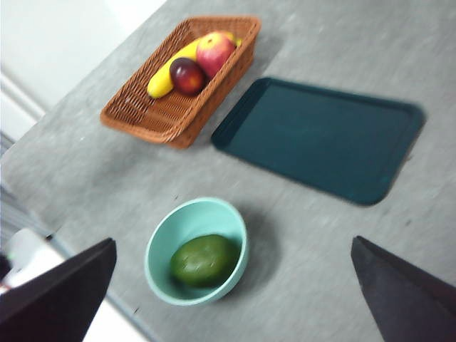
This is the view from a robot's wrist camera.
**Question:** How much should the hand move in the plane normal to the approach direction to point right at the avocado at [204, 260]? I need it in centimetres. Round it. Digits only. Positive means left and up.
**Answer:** 3, -15

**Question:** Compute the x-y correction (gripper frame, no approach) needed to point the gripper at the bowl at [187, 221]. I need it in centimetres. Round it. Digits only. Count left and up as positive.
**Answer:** 6, -13

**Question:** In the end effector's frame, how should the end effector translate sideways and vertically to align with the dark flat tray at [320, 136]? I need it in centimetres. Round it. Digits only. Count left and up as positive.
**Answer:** -12, -4

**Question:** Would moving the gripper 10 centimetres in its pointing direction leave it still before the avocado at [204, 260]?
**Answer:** Yes.

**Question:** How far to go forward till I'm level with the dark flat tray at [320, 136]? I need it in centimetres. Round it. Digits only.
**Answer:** 33

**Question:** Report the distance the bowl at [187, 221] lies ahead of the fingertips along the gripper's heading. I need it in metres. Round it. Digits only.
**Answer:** 0.25

